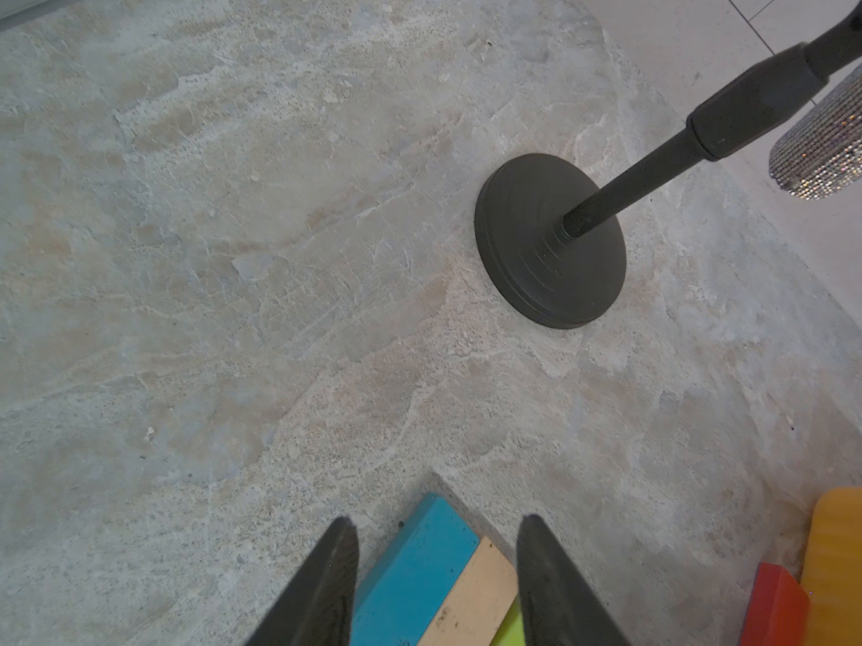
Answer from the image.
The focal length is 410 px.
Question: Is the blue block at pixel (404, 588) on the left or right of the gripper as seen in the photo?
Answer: Left

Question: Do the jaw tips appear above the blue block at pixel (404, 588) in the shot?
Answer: Yes

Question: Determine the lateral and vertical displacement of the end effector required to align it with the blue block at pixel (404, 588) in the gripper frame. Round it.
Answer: Left by 1 cm and down by 9 cm

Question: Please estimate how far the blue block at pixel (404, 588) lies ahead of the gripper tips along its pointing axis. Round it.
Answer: About 4 cm

